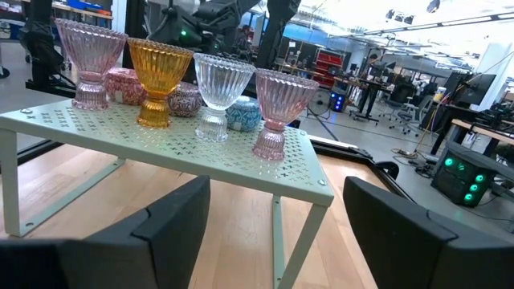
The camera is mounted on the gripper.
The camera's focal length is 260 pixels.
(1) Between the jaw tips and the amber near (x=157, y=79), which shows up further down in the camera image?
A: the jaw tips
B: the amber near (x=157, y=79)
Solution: A: the jaw tips
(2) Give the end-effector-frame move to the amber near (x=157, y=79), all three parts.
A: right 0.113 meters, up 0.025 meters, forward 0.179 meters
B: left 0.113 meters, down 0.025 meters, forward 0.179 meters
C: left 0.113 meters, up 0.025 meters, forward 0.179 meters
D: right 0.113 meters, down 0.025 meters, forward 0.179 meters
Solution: C: left 0.113 meters, up 0.025 meters, forward 0.179 meters
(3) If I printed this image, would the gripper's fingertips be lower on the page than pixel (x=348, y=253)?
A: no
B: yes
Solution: A: no
